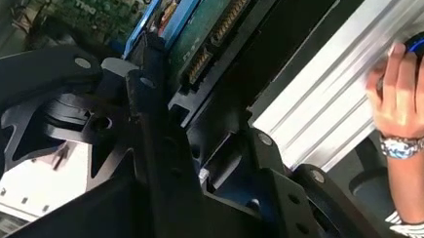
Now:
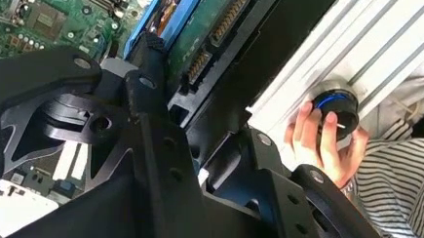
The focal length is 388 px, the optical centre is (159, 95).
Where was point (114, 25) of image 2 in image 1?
out of view
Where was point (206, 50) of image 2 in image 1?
moved
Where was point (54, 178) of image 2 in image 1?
hidden
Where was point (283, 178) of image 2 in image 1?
on the gripper
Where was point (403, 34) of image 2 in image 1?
out of view
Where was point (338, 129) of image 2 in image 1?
out of view
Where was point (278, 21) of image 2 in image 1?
moved
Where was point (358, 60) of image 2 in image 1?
out of view
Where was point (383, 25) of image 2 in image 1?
out of view
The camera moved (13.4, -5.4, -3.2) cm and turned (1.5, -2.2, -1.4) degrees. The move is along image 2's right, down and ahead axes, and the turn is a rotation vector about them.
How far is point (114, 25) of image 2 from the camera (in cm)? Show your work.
In image 1: out of view, so can't triangulate
Depth by eye ≈ 47.9 cm
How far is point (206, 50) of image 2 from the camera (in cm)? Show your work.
In image 1: it moved, so can't triangulate
Depth by eye ≈ 12.6 cm
